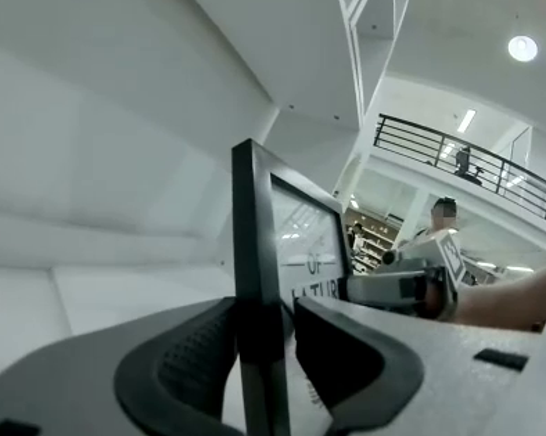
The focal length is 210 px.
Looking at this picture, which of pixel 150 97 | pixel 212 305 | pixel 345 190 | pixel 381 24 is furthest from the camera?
pixel 345 190

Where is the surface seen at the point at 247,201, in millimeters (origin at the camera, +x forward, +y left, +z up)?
(116, 14, 9)

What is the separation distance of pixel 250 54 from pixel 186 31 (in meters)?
0.129

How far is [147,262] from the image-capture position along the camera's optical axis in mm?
422

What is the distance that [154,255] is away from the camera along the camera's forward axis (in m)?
0.433

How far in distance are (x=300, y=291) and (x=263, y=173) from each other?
0.079 meters

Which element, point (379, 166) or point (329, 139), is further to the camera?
point (379, 166)

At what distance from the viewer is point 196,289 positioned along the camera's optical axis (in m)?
0.445

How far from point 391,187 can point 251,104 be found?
189.48 inches

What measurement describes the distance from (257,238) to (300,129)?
20.42 inches

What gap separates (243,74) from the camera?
1.388 feet

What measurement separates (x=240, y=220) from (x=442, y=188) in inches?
180.88

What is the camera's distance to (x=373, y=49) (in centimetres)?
46.2

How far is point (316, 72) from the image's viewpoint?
316 mm

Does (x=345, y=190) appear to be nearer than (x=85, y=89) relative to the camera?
No

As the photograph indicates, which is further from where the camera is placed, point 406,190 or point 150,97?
point 406,190

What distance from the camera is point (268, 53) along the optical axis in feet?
1.030

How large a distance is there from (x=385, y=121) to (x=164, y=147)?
4970mm

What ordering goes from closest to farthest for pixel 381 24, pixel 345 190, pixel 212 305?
pixel 212 305, pixel 381 24, pixel 345 190

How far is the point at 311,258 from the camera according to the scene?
0.149m

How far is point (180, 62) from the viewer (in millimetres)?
303

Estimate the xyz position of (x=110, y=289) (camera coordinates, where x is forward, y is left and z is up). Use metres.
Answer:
(0.298, 0.277, -0.129)

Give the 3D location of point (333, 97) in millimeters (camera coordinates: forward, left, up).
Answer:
(374, -123, 241)
